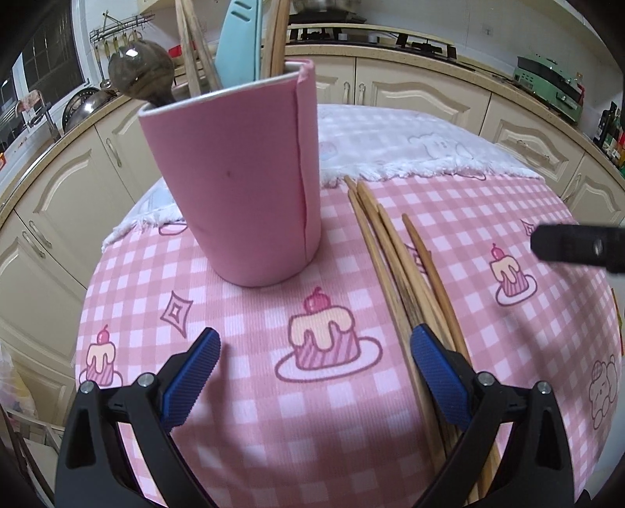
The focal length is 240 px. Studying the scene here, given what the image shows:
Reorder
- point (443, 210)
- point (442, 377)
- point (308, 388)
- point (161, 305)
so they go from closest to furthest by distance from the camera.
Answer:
point (442, 377) < point (308, 388) < point (161, 305) < point (443, 210)

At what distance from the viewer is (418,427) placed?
0.089m

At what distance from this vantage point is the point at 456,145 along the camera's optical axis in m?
0.236

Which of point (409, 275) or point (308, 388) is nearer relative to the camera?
point (308, 388)

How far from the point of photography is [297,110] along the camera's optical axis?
0.073 metres

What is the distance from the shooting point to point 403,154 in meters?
0.217

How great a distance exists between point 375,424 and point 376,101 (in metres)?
0.771

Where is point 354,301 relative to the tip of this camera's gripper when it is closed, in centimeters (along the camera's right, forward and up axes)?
(2.2, 0.2, 1.2)

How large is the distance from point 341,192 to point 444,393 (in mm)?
159

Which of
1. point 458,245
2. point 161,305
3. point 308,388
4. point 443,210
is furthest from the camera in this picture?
point 443,210

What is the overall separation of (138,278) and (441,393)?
0.200m

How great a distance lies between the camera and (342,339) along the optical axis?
0.120 m

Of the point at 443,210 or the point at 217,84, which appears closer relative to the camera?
the point at 217,84

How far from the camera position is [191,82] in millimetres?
89

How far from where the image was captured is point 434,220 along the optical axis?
0.167 metres

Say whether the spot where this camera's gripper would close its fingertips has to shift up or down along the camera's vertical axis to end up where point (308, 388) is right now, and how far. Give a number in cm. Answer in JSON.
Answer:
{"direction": "down", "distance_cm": 2.7}

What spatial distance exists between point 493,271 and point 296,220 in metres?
0.142

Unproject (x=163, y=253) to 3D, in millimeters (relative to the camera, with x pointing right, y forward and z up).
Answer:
(-116, 157, 6)

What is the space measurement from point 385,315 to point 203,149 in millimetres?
117

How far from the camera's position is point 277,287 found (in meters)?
0.140

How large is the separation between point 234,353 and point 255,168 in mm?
92

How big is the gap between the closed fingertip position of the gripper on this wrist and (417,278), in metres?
0.066

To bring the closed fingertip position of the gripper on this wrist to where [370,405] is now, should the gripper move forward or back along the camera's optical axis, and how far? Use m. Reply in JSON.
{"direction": "back", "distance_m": 0.031}

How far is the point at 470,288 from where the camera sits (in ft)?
0.434

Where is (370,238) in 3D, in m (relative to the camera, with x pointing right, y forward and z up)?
(0.037, 0.157, 0.015)

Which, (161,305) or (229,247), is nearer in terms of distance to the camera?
(229,247)

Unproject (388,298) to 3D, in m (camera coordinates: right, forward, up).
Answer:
(0.042, 0.132, -0.021)
